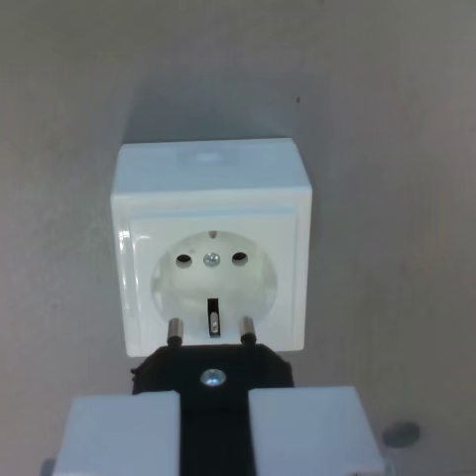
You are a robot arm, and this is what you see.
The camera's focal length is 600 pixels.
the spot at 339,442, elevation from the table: 142 mm
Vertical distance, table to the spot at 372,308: 0 mm
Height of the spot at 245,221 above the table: 50 mm
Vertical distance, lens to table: 213 mm
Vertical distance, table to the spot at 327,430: 140 mm
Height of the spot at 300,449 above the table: 143 mm
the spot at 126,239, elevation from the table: 49 mm
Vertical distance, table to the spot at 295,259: 49 mm
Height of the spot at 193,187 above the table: 42 mm
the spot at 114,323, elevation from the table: 0 mm
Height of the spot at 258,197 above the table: 47 mm
